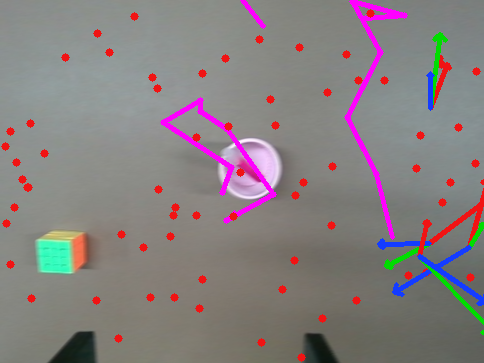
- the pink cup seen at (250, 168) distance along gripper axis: 413 mm
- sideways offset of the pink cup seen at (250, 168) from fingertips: right 54 mm
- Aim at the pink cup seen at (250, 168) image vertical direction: up
